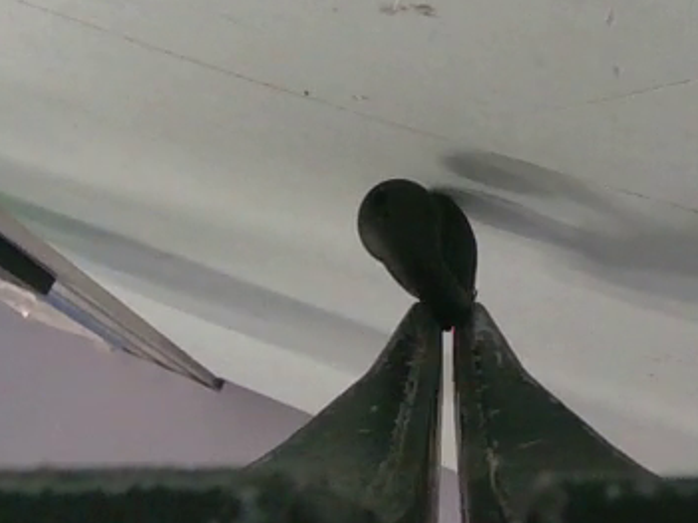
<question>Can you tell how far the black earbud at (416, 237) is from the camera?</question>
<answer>5.2 inches</answer>
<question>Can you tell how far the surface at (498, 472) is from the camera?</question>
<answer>2.9 inches</answer>
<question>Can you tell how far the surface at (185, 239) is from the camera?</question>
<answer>10.2 inches</answer>
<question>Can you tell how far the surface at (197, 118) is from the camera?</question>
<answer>6.3 inches</answer>
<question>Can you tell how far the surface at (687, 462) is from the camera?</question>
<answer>10.1 inches</answer>
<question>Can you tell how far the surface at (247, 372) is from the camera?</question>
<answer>19.3 inches</answer>
